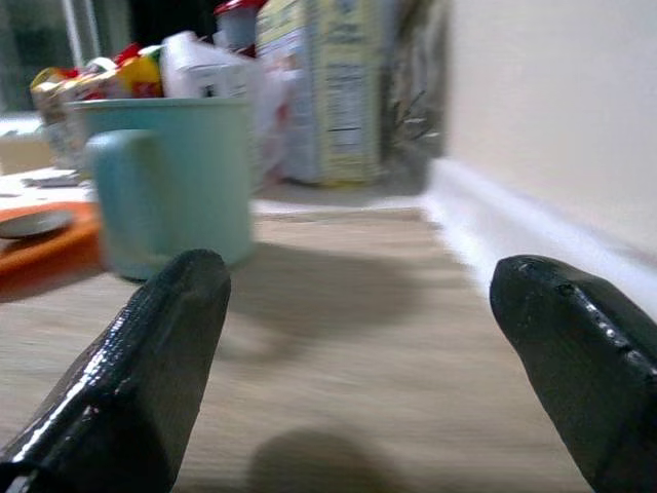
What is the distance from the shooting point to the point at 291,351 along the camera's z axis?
0.431 ft

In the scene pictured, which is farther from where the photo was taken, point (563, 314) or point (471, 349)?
point (471, 349)

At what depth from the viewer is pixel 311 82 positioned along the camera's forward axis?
37.8 cm

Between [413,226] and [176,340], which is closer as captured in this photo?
[176,340]

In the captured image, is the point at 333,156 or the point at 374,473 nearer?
the point at 374,473

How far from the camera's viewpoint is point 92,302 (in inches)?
6.66

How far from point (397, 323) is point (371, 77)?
11.98 inches

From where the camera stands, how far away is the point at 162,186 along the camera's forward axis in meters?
0.172

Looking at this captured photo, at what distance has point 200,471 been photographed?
8.8 centimetres

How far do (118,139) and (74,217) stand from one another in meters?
0.138

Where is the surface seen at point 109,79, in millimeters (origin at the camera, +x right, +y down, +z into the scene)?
(-251, -185, 481)

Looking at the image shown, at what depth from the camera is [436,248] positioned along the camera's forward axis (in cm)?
22.2

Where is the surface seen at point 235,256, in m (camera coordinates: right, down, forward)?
(-0.045, 0.008, 0.205)

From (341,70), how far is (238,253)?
0.799 feet

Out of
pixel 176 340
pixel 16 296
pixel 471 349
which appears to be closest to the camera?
pixel 176 340

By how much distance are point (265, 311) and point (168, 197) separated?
64 mm

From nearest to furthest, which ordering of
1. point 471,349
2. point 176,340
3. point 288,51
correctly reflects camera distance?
1. point 176,340
2. point 471,349
3. point 288,51

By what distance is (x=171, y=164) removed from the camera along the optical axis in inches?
6.77

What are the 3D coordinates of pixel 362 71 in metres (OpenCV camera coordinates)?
(0.033, -0.156, 0.386)

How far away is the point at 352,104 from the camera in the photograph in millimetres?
393

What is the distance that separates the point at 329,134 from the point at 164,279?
0.337 metres

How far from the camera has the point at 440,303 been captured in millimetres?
160

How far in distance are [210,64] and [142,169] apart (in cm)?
23.3
